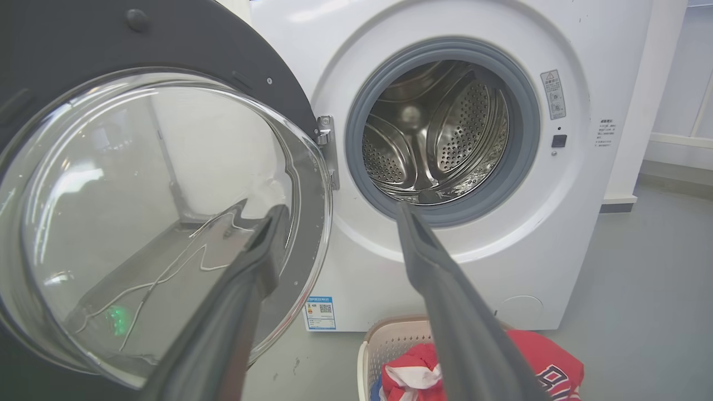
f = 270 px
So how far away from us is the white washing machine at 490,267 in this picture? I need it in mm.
Around 563 mm
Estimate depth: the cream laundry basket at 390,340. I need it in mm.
Around 555 mm
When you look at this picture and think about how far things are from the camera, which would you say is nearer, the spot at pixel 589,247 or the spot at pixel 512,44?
The spot at pixel 512,44
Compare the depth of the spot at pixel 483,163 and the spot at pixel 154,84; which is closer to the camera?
The spot at pixel 154,84
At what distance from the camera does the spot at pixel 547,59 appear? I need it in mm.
Around 422 mm
